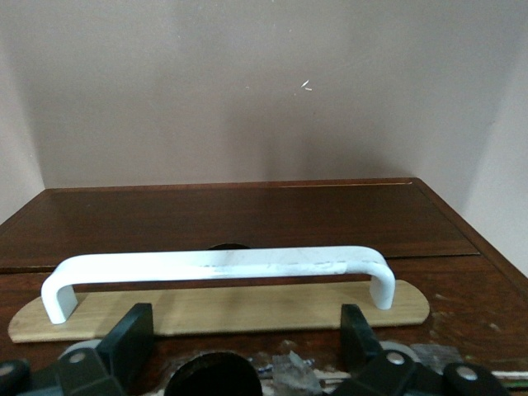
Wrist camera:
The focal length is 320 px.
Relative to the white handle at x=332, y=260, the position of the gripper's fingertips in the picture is lower.
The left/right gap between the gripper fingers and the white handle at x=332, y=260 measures 0.040 m to the right.
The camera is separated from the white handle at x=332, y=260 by 0.145 m.
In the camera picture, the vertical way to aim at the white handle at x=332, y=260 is up.
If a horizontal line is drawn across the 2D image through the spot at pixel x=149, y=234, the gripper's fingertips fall below it.
